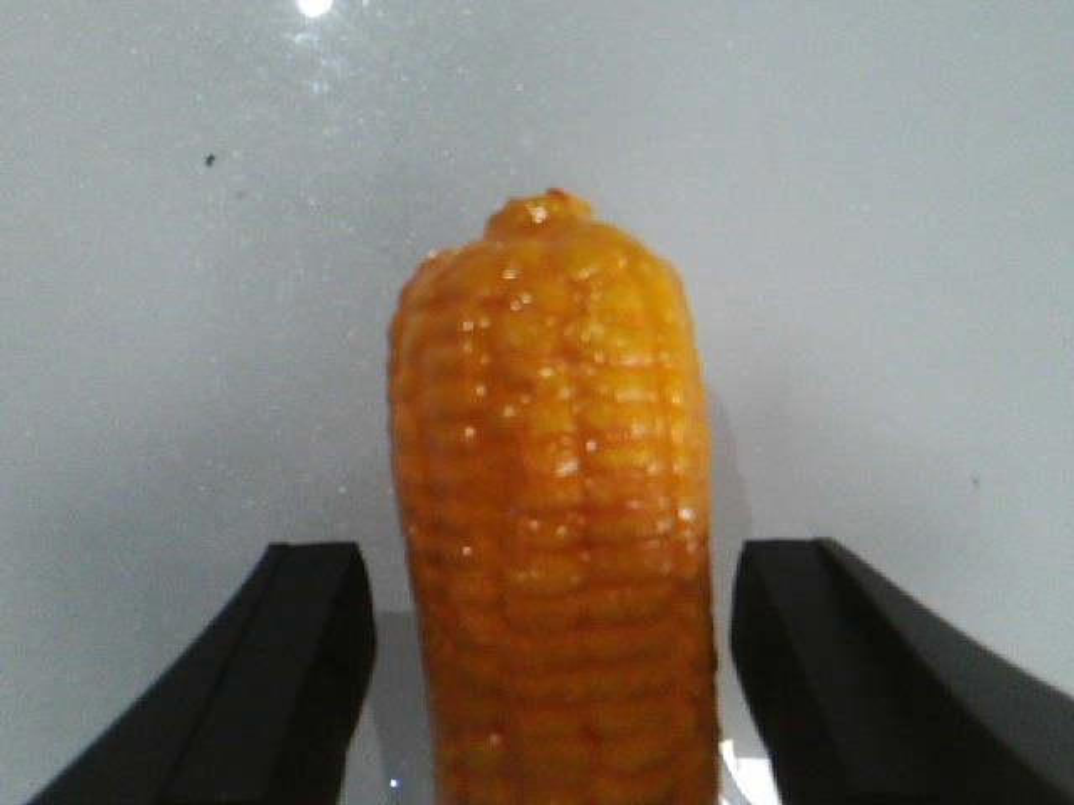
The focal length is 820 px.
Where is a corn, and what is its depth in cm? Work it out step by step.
Location: (549, 428)
Endpoints: (399, 502), (707, 495)
Size in the image = sqrt((707 - 399)**2 + (502 - 495)**2) = 308 px
Physical size ~ 3.9 cm
Depth = focal length * physical size / size in the image = 820 * 3.9 / 308 = 10.4 cm
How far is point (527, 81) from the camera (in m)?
0.144
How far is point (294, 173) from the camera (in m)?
0.144
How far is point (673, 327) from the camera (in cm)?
10.3
